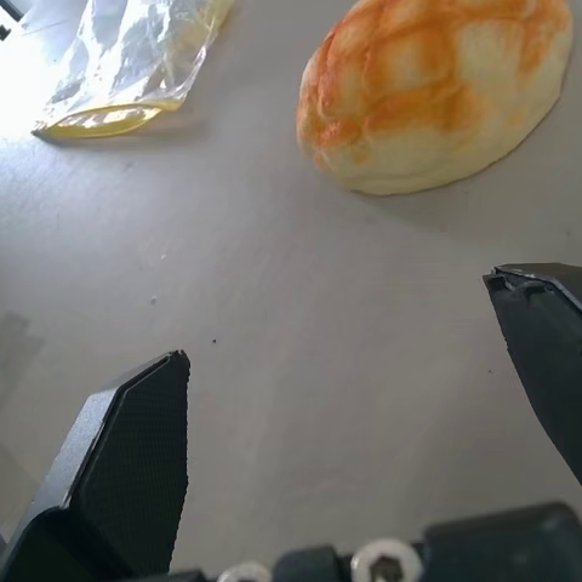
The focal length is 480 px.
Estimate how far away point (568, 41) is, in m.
0.151
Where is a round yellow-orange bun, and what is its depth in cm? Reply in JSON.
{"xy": [423, 90], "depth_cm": 14.1}
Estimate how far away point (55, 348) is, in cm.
22.8
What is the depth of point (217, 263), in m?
0.203
